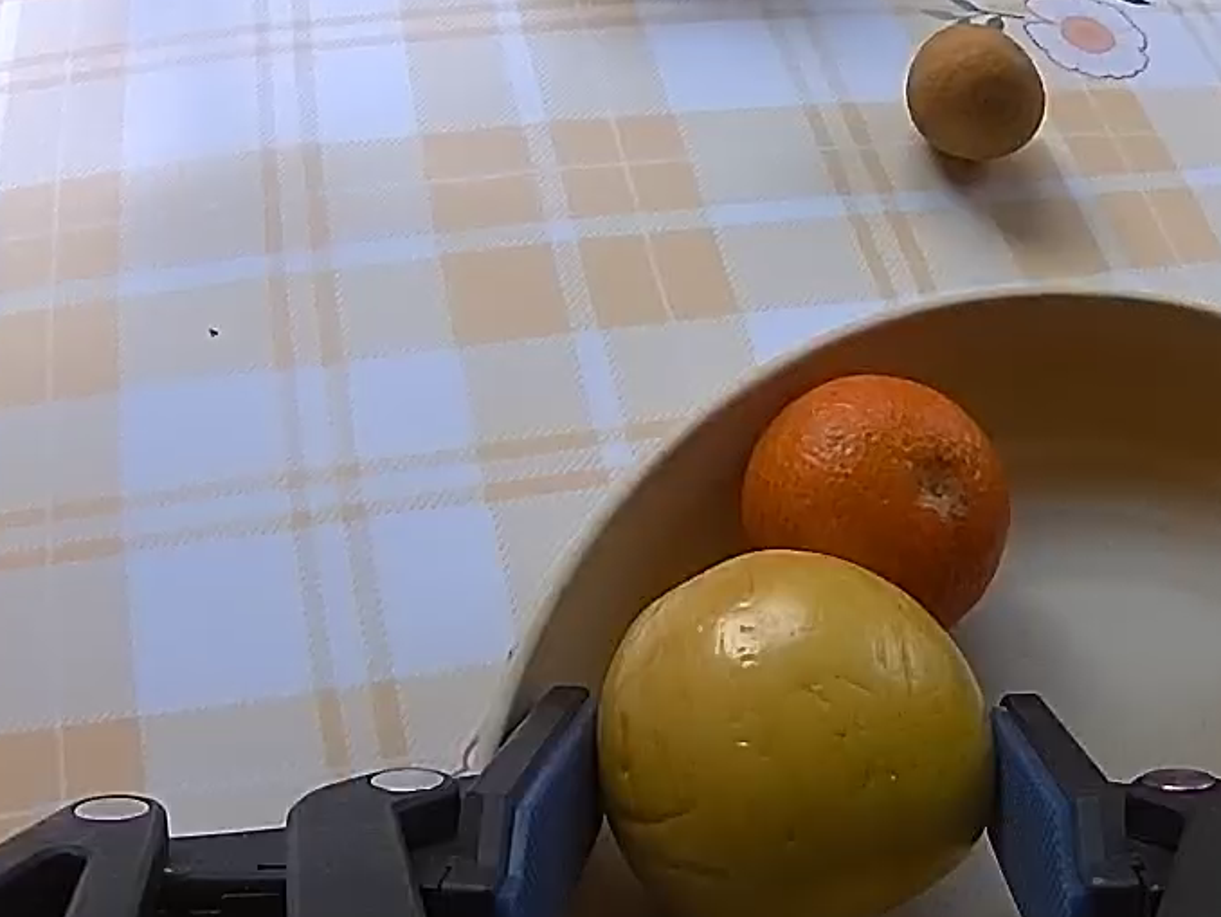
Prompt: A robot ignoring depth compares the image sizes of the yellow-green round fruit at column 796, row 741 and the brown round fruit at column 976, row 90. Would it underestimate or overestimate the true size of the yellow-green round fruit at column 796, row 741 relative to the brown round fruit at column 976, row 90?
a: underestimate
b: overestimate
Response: b

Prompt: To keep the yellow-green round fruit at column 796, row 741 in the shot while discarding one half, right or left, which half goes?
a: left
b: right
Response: a

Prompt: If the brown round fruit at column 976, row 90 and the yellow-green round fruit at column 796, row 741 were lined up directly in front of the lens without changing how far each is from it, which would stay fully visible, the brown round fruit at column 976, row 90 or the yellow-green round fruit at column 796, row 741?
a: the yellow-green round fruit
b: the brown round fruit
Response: a

